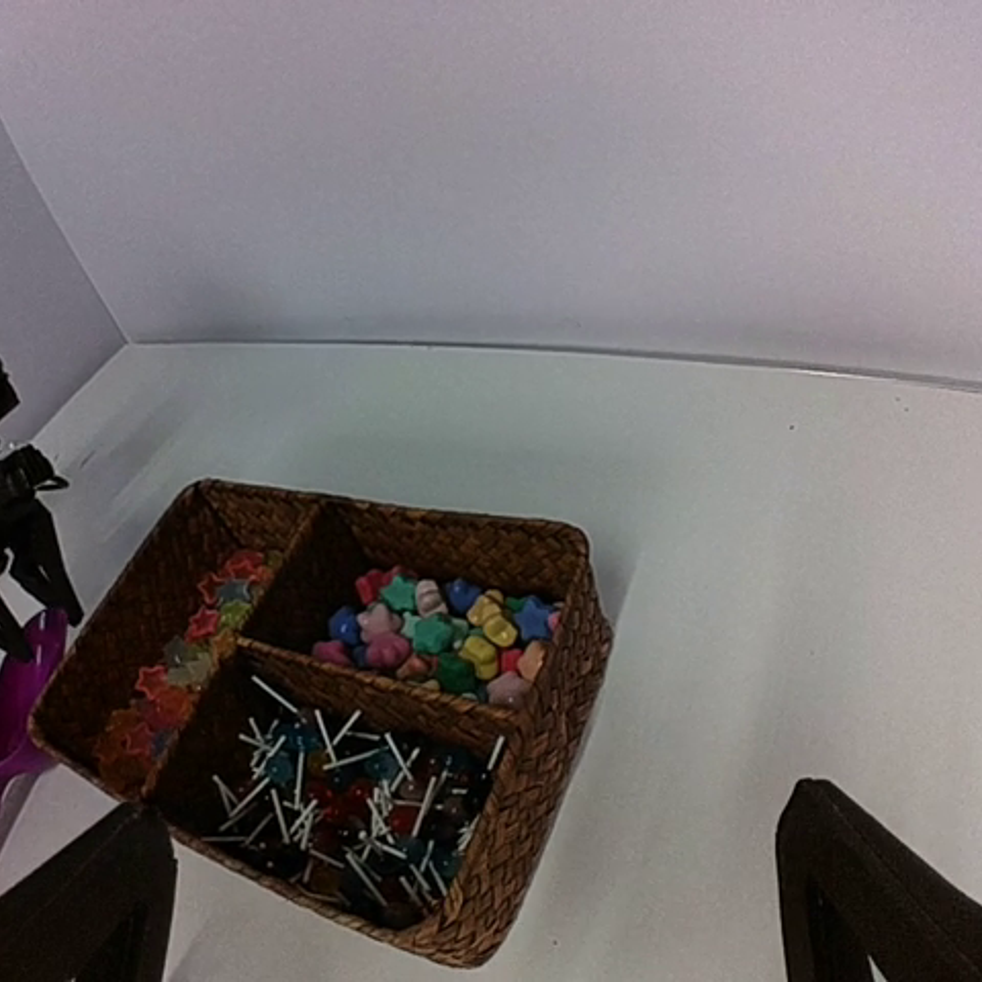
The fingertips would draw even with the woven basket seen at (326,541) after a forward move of 26.6 cm.
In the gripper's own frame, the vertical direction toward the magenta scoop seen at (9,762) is down.
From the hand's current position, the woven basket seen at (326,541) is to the left.
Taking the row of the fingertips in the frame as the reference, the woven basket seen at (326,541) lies above it.
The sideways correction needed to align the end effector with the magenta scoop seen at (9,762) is 28.5 cm to the left.
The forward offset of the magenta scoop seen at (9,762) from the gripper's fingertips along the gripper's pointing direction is 18.9 cm.
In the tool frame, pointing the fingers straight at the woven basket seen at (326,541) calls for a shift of 7.1 cm to the left and 10.3 cm down.
